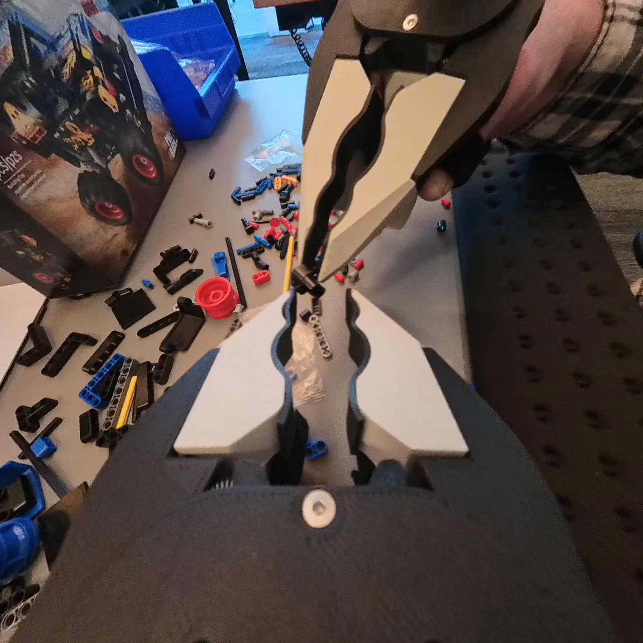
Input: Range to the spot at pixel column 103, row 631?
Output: It's 3.7 cm away.
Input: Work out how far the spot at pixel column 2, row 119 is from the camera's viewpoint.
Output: 18.1 cm or so.
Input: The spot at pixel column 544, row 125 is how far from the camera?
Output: Somewhere near 18.5 cm.
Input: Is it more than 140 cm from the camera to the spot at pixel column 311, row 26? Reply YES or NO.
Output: YES
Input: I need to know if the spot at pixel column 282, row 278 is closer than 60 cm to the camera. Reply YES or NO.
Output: YES
